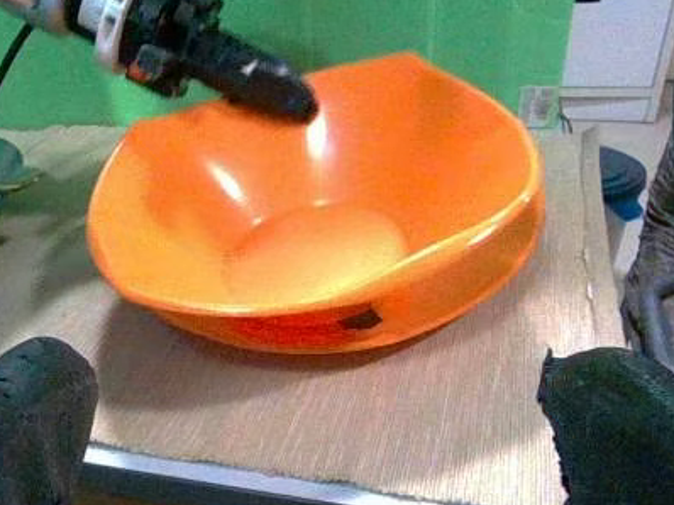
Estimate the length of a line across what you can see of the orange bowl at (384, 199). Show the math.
True span ≈ 19.2 cm
Endpoints: (107, 277), (538, 156)
Span in pixels = √((538 - 107)² + (277 - 156)²) = 448 px
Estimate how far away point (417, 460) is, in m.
0.243
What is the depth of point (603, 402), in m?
0.082
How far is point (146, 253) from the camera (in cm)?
32.8
